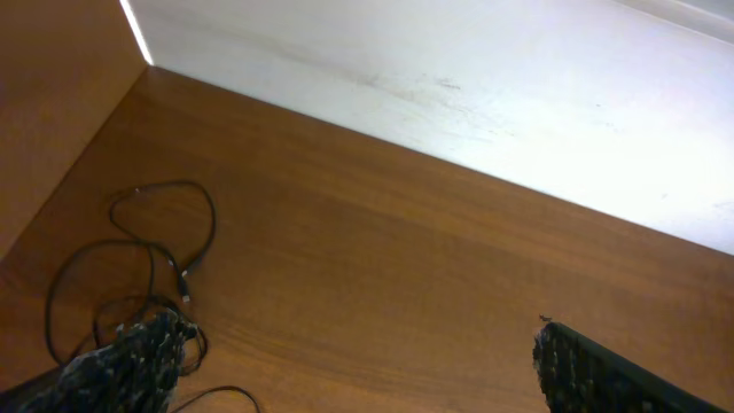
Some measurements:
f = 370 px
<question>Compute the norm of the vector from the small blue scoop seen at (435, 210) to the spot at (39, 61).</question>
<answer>This image doesn't seem to have a small blue scoop in it.</answer>
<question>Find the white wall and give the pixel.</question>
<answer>(460, 79)</answer>
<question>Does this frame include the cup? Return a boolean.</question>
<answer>false</answer>
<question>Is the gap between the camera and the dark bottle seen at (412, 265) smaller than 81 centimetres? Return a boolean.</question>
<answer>I can't tell, because I don't see any dark bottle.</answer>
